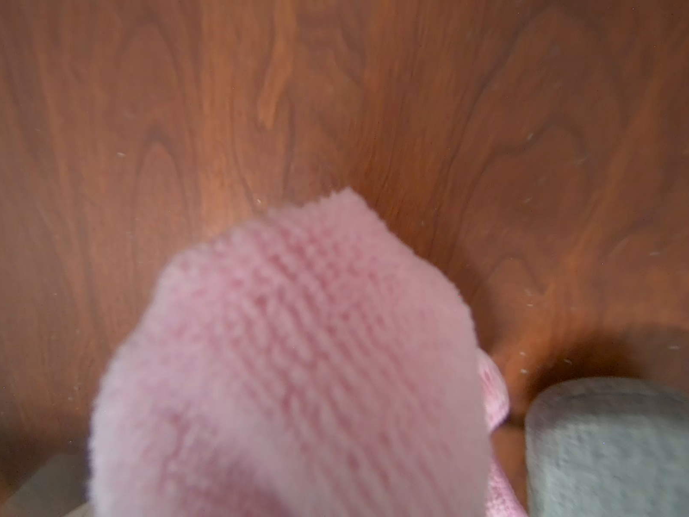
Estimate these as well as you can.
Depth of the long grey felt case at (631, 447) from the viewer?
approx. 9.6cm

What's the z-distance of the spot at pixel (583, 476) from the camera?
approx. 10.2cm

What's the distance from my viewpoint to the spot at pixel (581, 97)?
approx. 8.9cm

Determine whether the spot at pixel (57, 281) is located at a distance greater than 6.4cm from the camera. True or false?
true

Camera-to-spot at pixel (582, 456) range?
approx. 10.1cm

